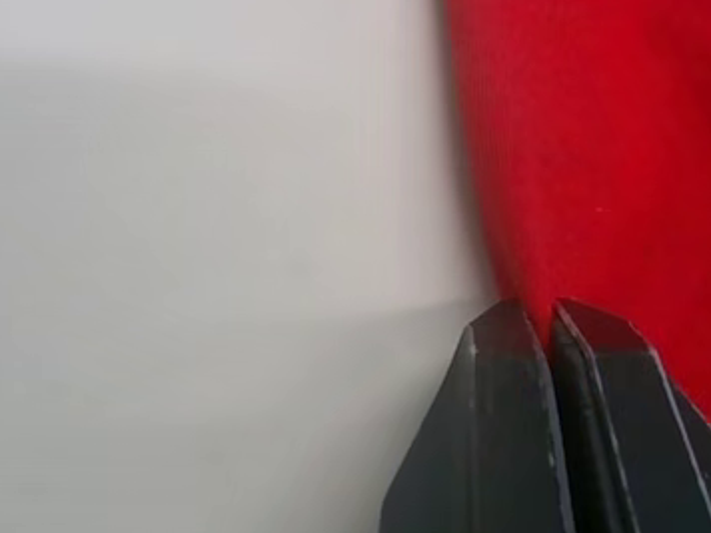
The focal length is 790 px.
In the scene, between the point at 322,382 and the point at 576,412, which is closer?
the point at 576,412

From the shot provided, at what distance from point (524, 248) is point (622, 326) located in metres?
0.021

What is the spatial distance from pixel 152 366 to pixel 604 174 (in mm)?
64

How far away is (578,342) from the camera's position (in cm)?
7.4

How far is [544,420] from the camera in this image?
66mm

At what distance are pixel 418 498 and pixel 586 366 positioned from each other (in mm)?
20

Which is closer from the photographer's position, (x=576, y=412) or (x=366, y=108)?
(x=576, y=412)

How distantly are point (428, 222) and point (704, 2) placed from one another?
74 mm

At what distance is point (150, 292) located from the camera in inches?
3.73

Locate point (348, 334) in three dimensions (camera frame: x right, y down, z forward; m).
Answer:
(-0.001, 0.008, 0.098)

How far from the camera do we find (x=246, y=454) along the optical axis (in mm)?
88

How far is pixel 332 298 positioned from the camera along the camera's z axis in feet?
0.328

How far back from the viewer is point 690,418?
2.57 inches

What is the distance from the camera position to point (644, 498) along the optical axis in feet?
0.191

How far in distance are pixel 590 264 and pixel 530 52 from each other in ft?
0.116

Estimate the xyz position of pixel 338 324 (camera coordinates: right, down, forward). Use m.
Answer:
(-0.002, 0.007, 0.099)

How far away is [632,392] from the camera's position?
0.067 m

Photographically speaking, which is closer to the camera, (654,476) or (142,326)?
(654,476)

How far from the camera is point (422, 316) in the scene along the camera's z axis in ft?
0.334

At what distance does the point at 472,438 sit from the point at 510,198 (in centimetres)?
4.3

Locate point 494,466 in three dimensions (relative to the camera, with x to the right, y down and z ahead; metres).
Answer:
(0.011, 0.016, 0.062)
